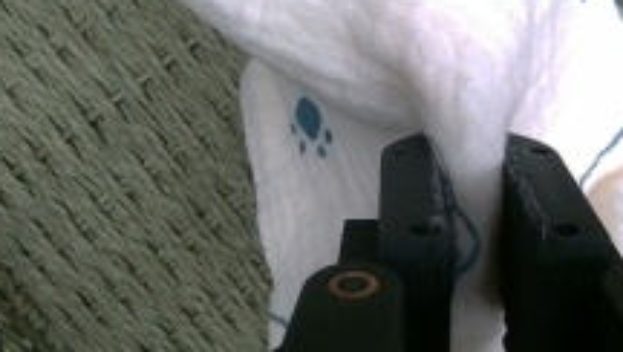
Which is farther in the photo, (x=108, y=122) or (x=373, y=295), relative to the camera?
(x=108, y=122)

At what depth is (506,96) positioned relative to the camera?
0.287 feet

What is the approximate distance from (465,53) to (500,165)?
0.059ft

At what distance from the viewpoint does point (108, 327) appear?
0.773ft

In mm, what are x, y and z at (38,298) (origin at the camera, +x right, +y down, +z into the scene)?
(-94, 43, 238)

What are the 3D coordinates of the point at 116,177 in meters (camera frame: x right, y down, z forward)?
(-0.065, 0.000, 0.226)

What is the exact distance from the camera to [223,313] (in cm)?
23.0

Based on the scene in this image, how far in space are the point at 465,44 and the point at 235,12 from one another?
0.035 meters

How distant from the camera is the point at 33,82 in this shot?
223 mm

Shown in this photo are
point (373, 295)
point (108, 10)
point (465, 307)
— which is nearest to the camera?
point (373, 295)

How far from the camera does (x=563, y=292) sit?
0.073 metres

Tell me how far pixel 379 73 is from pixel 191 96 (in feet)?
0.443

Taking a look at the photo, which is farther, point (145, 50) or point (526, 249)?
point (145, 50)

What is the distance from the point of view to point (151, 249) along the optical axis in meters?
0.229

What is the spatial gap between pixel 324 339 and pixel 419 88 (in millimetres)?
41

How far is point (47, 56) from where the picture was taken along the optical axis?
22.1 cm

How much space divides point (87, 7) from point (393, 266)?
0.176m

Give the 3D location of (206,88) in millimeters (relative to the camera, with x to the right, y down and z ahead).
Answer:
(-34, -30, 216)

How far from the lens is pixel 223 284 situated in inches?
8.97

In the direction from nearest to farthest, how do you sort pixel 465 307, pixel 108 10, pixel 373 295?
pixel 373 295
pixel 465 307
pixel 108 10

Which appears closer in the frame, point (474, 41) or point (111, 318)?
point (474, 41)

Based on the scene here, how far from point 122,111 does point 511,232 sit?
16.7 cm

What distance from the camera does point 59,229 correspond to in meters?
0.231
